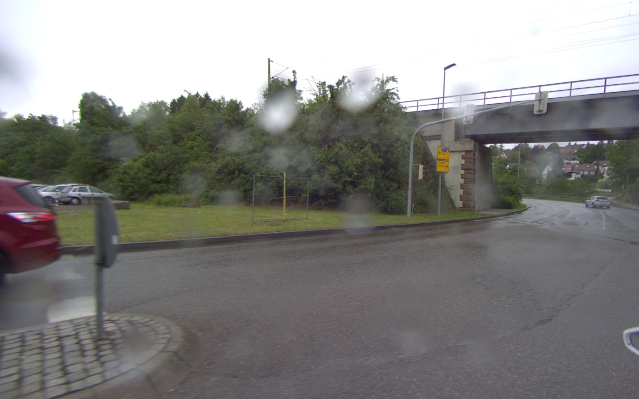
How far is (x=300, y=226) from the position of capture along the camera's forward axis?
12362 mm

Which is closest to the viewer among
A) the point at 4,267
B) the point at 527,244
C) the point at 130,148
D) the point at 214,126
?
the point at 4,267

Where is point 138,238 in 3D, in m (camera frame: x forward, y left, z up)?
(8.41, 4.71, -0.90)

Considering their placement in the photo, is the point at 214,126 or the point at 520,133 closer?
the point at 214,126

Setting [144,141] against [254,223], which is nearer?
[254,223]

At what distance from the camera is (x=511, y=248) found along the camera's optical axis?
1017 cm

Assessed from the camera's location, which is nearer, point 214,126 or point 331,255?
point 331,255

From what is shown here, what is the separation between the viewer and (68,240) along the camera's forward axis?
5.01 metres

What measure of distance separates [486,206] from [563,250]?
26355mm

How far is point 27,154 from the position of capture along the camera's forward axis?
44.8m

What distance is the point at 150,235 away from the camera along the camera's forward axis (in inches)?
355

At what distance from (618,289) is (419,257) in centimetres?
377

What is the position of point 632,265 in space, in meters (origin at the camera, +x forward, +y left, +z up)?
(7.80, -7.40, -1.47)

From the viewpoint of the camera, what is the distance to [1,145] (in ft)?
172

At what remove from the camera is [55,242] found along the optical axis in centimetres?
503

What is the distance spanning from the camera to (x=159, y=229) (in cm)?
1032

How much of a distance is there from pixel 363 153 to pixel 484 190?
1876 centimetres

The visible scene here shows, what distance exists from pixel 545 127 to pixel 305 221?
23.1 meters

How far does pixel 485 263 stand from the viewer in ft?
25.1

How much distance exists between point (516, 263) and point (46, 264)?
9193mm

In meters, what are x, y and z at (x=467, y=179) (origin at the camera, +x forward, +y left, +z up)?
(28.97, -12.83, 1.95)

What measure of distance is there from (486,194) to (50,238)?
36681mm

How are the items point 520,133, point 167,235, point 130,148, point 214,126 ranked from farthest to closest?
point 130,148 → point 520,133 → point 214,126 → point 167,235
